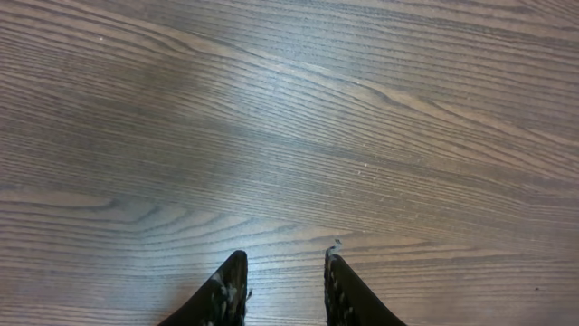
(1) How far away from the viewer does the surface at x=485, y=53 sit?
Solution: In camera coordinates, the surface at x=485, y=53 has a depth of 31.7 centimeters.
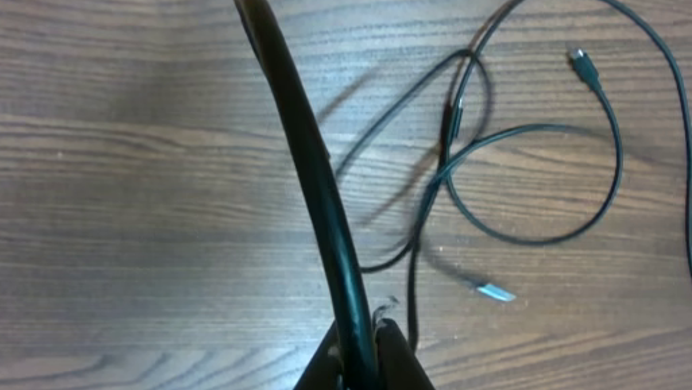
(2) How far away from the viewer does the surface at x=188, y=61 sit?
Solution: In camera coordinates, the surface at x=188, y=61 has a depth of 28.8 centimeters.
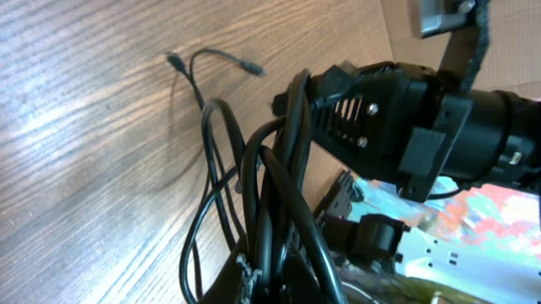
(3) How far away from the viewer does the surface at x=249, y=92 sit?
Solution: In camera coordinates, the surface at x=249, y=92 has a depth of 41.3 centimeters.
